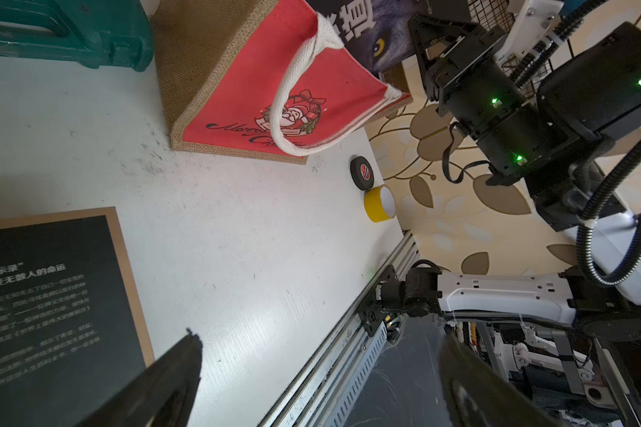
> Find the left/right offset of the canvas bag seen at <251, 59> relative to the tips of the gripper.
Left by 65 millimetres
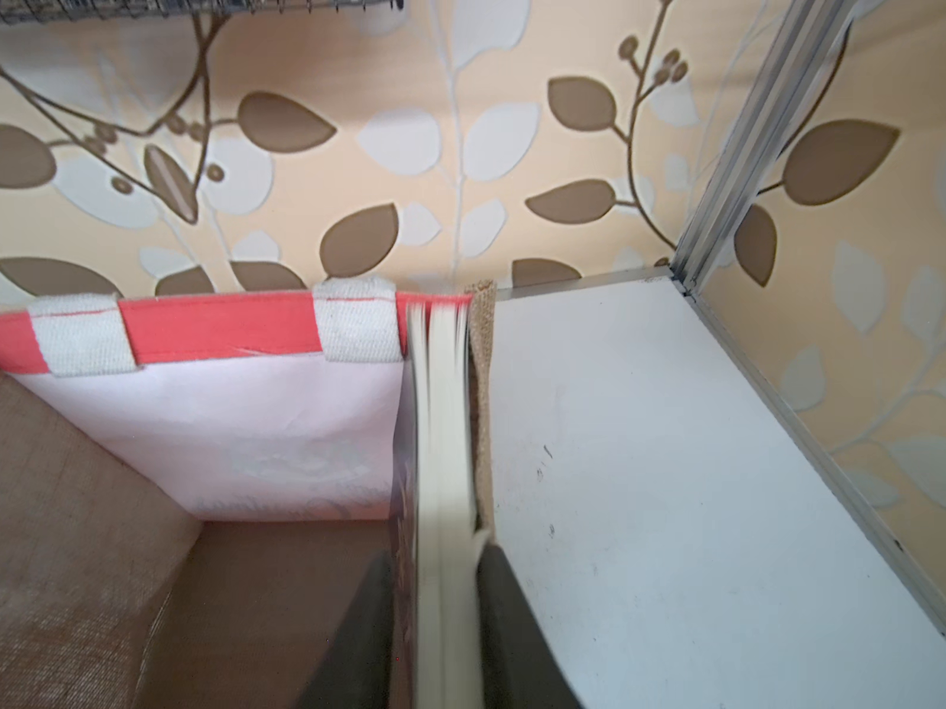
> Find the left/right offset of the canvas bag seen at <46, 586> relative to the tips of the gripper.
Left by 192 millimetres
